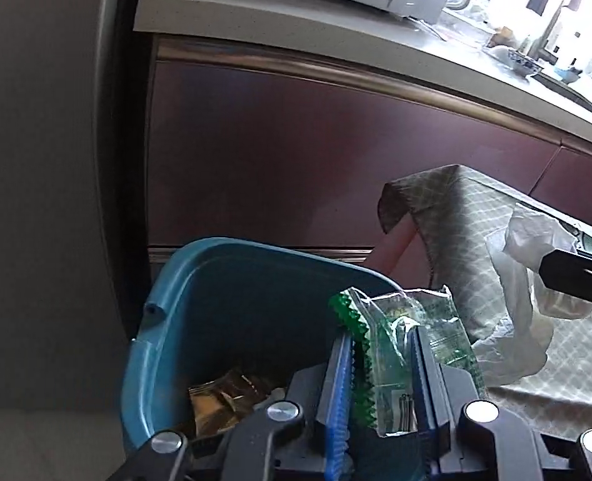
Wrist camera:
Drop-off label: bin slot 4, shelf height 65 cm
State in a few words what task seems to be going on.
Throwing rubbish into a bin

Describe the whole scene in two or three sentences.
A gripper holds a clear plastic wrapper with green edges above an open bin that has some brown and gold rubbish inside. Behind it are dark red cabinets under a pale countertop with assorted items on it. On the right, a grey patterned cloth is draped over something, and another gripper tip is near a crumpled white piece of material.

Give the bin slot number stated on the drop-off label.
The bin slot number is 4.

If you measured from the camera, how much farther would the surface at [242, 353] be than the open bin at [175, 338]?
By about 8.8 centimetres.

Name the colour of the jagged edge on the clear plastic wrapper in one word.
Green

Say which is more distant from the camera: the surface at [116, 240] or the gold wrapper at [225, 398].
The surface at [116, 240], by depth.

